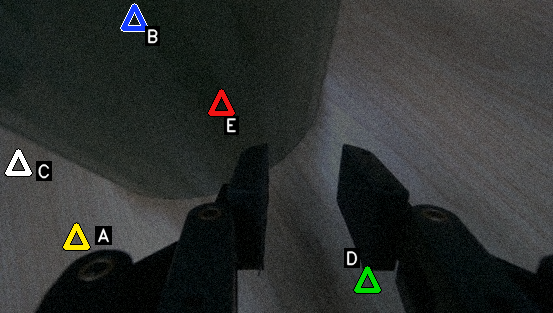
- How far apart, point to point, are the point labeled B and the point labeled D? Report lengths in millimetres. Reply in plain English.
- The distance is about 129 mm.
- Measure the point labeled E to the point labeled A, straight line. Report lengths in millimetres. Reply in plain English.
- I'd say 116 mm.
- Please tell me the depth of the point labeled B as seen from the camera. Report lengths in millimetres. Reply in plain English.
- It's about 64 mm away.
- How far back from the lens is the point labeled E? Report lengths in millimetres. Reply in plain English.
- I'd say 97 mm.
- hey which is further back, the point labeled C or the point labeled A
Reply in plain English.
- Looks like the point labeled C.
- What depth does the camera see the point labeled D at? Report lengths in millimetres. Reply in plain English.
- It's about 126 mm away.
